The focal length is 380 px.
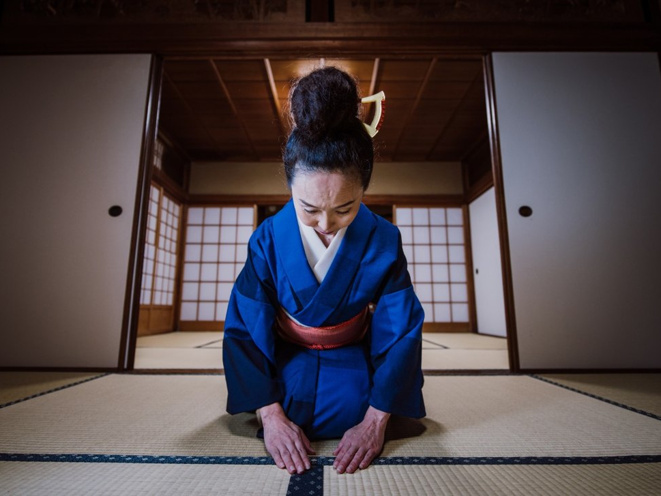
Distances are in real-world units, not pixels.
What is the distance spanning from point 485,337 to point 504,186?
333 centimetres

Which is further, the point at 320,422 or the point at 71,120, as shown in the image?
the point at 71,120

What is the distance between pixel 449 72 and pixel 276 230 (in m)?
3.57

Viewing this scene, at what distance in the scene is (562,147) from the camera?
2632mm

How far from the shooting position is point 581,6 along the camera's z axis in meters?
2.81

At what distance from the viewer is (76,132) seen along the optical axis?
8.56 ft

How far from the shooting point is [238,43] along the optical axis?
9.01 feet

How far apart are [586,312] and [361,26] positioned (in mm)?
2443

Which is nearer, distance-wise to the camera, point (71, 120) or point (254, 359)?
point (254, 359)

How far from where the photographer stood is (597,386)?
78.3 inches

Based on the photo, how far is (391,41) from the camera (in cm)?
273

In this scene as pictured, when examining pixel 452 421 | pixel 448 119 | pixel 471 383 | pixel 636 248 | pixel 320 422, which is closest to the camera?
pixel 320 422

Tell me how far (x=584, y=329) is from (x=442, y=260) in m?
4.01

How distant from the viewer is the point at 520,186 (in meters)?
2.57

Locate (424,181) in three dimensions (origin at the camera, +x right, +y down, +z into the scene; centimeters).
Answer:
(157, -110, 641)

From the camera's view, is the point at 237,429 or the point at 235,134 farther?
the point at 235,134

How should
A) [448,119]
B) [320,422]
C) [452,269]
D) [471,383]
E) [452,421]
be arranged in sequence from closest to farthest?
[320,422] → [452,421] → [471,383] → [448,119] → [452,269]

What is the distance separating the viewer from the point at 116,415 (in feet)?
4.52

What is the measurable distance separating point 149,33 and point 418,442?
10.1ft

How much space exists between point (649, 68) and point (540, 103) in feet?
2.81

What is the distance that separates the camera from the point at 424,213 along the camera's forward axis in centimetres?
649

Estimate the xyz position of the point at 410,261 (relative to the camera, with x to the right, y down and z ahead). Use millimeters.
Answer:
(1337, 226, 6383)

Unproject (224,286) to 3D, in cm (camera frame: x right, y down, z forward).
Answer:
(-175, 63, 630)
